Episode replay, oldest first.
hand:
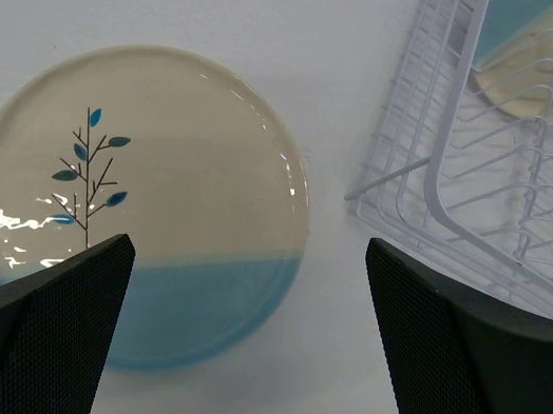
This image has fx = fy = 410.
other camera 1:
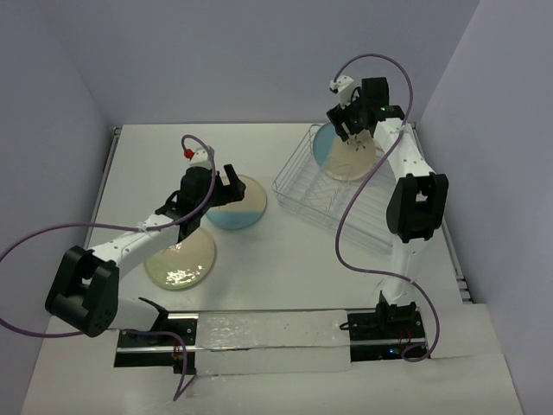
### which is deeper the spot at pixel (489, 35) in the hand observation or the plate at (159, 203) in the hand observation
The spot at pixel (489, 35) in the hand observation

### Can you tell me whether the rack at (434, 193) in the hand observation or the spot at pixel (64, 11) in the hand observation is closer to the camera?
The rack at (434, 193) in the hand observation

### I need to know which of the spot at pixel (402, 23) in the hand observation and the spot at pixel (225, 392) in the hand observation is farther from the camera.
The spot at pixel (402, 23) in the hand observation

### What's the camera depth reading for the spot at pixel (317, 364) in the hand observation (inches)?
Approx. 11.8 inches

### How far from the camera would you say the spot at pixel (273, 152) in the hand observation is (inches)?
Approx. 11.9 inches

